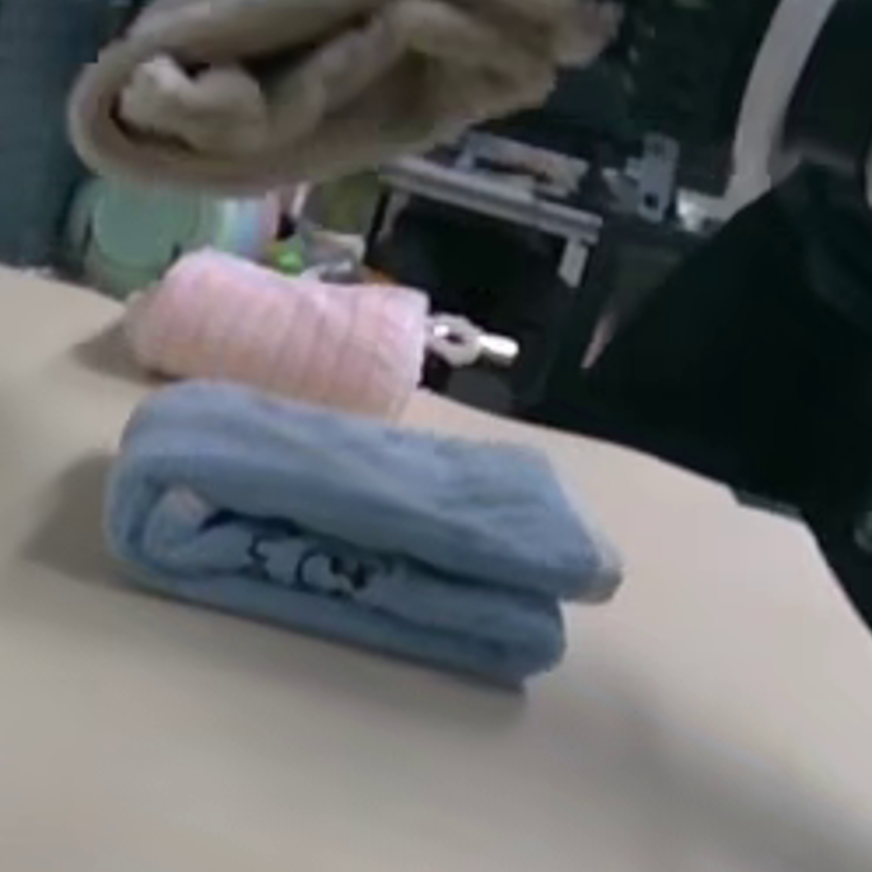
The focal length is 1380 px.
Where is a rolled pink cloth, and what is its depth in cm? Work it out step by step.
Position in the image: (271, 334)
Endpoints: (129, 302), (422, 359)
Size in the image = sqrt((422 - 129)**2 + (359 - 302)**2) = 298 px
True size ~ 13.6 cm
Distance = focal length * true size / size in the image = 1380 * 13.6 / 298 = 63.0 cm
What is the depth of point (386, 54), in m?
0.383
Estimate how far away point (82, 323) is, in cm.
68.8
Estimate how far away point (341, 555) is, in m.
0.413
